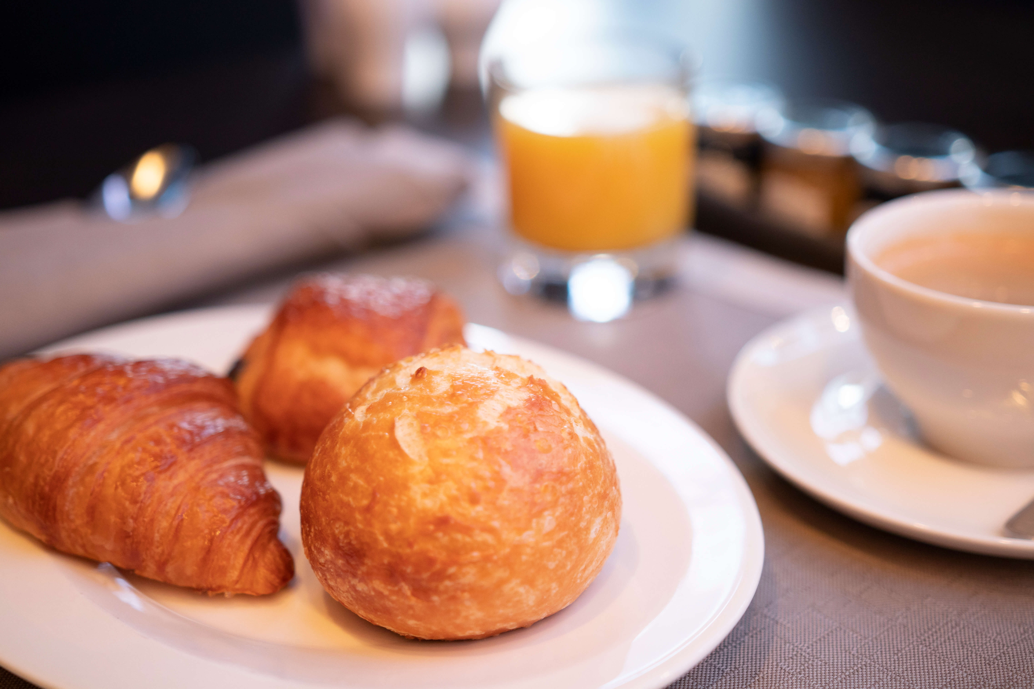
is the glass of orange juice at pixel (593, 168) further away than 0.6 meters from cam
no
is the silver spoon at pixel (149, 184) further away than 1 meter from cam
no
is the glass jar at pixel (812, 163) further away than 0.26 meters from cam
yes
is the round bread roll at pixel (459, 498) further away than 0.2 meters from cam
yes
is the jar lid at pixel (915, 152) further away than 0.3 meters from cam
yes
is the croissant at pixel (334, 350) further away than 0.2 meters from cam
yes
